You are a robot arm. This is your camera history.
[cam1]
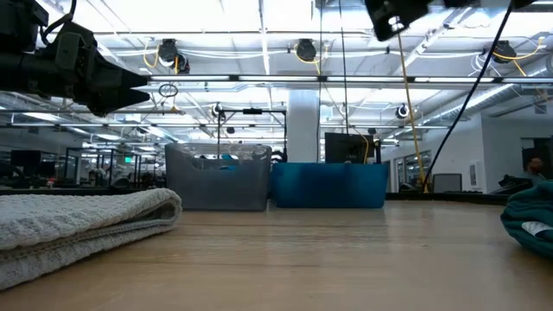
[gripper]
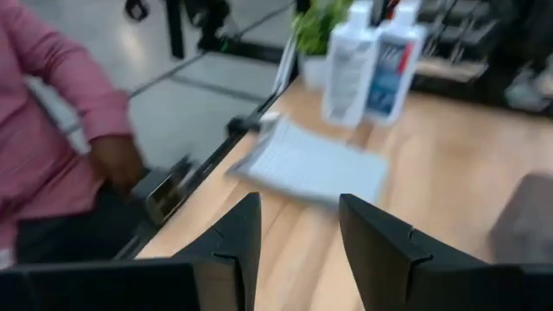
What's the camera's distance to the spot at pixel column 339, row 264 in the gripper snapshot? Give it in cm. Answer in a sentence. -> The distance from the camera to the spot at pixel column 339, row 264 in the gripper snapshot is 28.6 centimetres.
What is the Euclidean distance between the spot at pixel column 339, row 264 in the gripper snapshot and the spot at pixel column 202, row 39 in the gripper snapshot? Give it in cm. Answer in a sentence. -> The spot at pixel column 202, row 39 in the gripper snapshot lies at a distance from the spot at pixel column 339, row 264 in the gripper snapshot of about 60.1 centimetres.
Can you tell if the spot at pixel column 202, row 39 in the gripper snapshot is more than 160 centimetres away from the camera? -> no
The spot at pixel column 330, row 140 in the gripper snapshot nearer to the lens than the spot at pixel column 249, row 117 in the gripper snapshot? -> yes
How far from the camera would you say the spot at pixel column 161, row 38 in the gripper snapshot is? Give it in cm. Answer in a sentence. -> From the look of it, the spot at pixel column 161, row 38 in the gripper snapshot is 299.2 centimetres from the camera.
